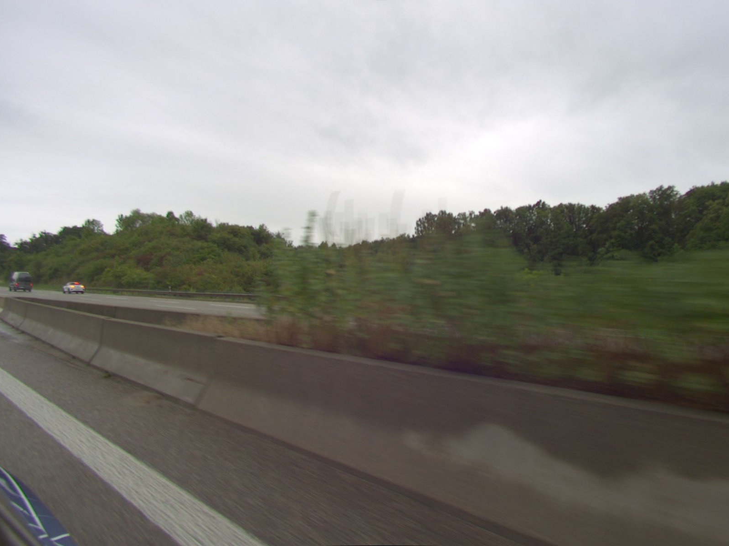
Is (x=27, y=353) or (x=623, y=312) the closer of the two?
(x=623, y=312)

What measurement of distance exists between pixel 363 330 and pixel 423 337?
2969 mm

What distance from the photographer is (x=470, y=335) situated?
14319mm

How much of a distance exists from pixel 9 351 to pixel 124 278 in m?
68.0

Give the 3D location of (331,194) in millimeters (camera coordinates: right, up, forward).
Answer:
(-304, 716, 4235)

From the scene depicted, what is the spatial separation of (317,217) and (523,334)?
2.25 meters

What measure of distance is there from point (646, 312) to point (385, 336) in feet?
37.0

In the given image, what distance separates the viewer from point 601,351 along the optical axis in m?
2.54

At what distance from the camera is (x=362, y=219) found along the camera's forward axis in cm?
422

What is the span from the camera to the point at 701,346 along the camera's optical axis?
75.3 inches

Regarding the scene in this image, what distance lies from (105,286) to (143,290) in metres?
14.5

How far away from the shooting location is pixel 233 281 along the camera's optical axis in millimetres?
78004

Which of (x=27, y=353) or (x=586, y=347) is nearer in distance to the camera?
(x=586, y=347)

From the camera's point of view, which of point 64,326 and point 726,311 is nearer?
point 726,311

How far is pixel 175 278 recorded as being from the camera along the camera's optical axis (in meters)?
64.6

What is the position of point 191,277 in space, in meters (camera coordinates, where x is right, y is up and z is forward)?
(-25.30, -0.59, 67.85)

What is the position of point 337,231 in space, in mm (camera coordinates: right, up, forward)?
(-242, 375, 4233)

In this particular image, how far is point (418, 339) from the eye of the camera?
12.9 m

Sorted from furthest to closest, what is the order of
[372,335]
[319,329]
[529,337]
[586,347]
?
1. [319,329]
2. [372,335]
3. [529,337]
4. [586,347]

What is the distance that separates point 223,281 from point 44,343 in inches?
2568

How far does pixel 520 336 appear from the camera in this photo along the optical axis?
8.78 feet

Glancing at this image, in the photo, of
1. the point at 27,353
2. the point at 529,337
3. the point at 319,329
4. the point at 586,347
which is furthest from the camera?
the point at 319,329

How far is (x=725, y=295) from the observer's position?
1.96m
